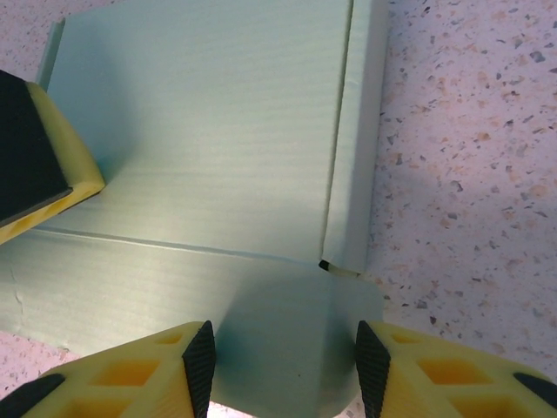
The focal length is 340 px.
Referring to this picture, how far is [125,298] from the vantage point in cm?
11.1

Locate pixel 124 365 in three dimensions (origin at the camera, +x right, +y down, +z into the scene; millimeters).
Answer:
(-32, 32, 70)

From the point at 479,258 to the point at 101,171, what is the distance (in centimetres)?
13.7

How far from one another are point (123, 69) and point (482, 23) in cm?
14.1

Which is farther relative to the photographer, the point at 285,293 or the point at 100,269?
the point at 100,269

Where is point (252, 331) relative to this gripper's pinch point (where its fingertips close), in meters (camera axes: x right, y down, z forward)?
(-0.009, -0.003, -0.002)

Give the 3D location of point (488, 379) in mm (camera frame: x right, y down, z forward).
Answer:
(38, 30, 61)

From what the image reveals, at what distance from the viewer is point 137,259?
11.2cm

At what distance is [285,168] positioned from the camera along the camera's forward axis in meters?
0.099

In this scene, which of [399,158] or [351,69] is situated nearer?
[351,69]

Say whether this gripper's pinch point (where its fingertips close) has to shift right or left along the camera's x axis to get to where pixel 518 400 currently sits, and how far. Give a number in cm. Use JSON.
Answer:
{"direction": "right", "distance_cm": 3.7}

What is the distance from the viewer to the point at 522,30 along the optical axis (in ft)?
0.391

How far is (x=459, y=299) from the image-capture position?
109 millimetres

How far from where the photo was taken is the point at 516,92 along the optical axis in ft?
0.379

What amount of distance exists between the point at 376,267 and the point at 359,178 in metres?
0.039

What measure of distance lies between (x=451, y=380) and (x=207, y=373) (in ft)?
0.188

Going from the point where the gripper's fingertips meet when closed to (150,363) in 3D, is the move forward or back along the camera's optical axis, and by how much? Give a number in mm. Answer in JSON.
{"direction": "back", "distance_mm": 24}

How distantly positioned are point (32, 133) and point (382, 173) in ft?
0.367

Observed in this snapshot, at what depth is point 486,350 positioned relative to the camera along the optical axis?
0.338 feet

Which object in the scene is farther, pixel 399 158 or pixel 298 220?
pixel 399 158

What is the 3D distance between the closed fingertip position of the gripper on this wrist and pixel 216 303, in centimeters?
2.2

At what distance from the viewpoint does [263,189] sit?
10.0 cm

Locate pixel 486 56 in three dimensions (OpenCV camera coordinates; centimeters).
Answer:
(7.5, -5.6, 12.2)

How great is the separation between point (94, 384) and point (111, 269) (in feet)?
0.198

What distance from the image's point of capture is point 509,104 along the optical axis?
115mm
